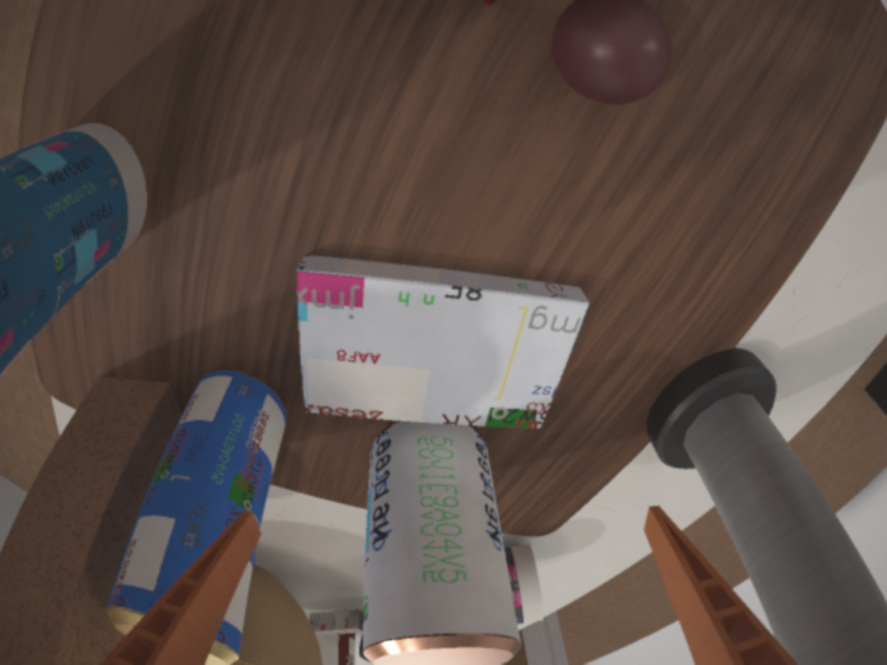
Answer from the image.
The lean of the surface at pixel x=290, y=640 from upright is 9 degrees.
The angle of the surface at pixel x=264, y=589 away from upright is 35 degrees.
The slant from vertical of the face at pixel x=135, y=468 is 0 degrees.
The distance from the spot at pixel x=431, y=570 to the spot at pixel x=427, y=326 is 3.9 inches.
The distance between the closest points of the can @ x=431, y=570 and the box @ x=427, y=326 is 0.2 inches.
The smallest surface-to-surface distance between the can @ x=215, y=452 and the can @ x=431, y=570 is 1.9 inches.
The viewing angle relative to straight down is 35 degrees.
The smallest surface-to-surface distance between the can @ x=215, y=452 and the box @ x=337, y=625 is 11.5 inches.
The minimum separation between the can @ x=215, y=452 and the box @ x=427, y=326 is 0.6 inches.
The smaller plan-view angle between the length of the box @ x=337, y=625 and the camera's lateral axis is 22 degrees.
